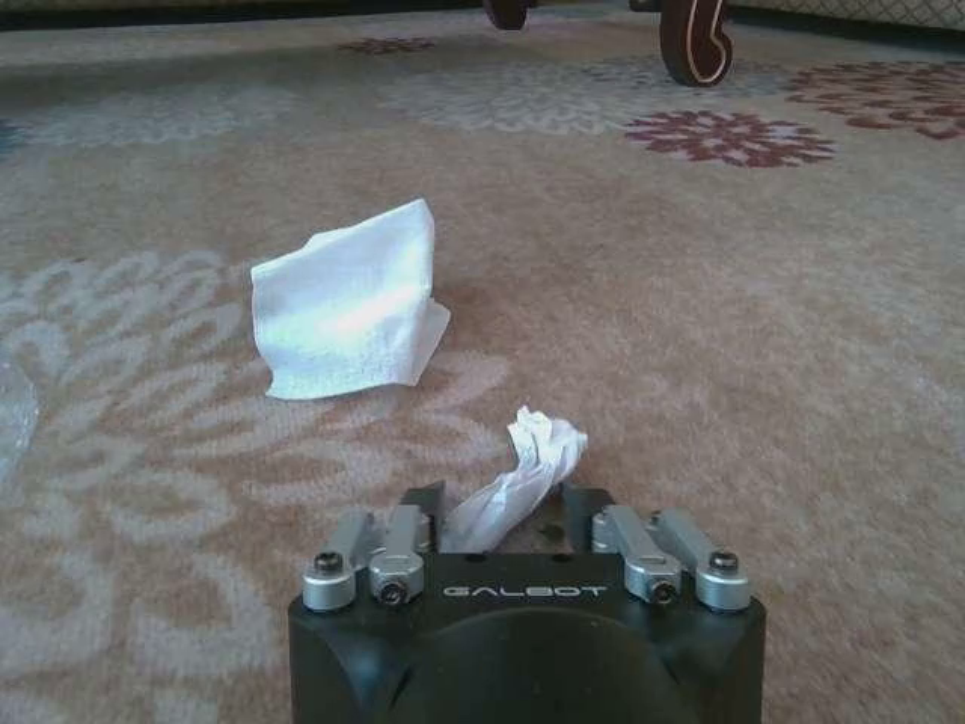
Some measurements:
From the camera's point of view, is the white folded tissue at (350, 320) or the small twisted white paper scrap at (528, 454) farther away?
the white folded tissue

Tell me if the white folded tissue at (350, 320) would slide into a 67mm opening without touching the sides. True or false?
false

